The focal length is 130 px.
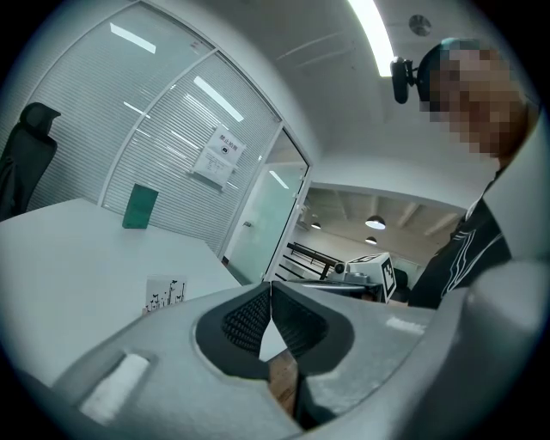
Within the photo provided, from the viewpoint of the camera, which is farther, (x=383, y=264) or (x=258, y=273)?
(x=258, y=273)

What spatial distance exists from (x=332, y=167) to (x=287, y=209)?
1.103m

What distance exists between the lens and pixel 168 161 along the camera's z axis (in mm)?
762

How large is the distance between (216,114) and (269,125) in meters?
0.654

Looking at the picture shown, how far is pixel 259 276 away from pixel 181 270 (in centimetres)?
170.2

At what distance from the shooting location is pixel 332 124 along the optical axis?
2184 millimetres

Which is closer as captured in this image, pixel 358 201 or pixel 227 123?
pixel 227 123

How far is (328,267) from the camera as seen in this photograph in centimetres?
173.4

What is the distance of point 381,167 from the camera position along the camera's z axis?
5.138 ft

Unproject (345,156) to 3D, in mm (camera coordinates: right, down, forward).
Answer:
(1269, -1092, 2006)

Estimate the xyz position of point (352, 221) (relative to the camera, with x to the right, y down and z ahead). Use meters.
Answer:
(3.786, 0.144, 5.633)

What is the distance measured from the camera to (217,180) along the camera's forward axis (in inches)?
42.29

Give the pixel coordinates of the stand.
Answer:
[165,294]

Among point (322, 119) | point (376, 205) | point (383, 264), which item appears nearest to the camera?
point (383, 264)

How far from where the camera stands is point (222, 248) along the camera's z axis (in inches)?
49.30

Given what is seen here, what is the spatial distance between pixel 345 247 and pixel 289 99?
6012 millimetres

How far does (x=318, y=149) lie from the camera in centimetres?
218.0

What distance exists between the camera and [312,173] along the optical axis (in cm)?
220.4
